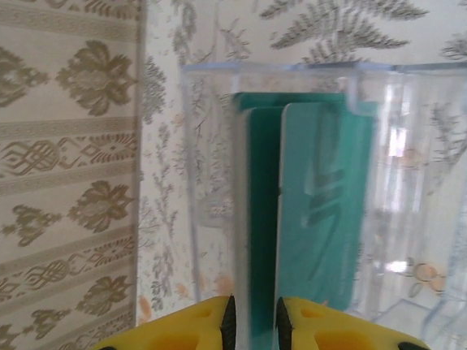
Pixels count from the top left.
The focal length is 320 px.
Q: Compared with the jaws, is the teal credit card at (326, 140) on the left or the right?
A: right
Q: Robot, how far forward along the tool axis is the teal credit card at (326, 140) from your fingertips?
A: about 2 cm
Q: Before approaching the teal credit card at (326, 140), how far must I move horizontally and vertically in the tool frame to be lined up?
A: right: 2 cm and up: 5 cm
